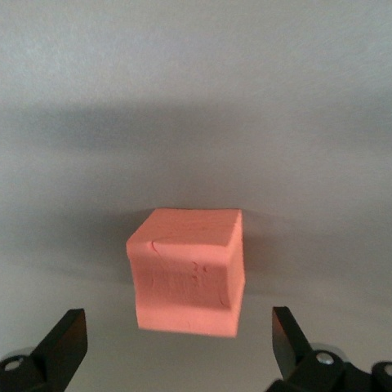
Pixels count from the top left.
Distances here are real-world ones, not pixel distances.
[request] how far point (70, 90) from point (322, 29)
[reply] 0.165 m
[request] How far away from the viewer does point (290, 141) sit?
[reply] 0.198 m
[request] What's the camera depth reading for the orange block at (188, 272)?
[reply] 0.169 m
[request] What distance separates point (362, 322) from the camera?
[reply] 0.228 m
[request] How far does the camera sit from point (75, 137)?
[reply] 0.230 m
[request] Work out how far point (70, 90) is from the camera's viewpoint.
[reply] 0.219 m
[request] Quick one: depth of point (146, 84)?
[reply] 0.207 m
